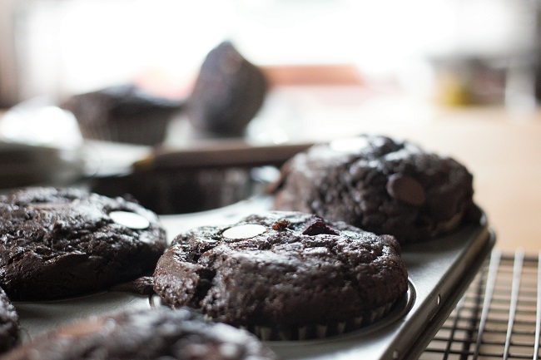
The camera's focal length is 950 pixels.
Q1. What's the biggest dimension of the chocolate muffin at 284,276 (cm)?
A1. About 8.0 cm.

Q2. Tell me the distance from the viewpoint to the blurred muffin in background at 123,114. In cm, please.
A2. About 68.3 cm.

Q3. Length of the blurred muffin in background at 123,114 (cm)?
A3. About 8.6 cm.

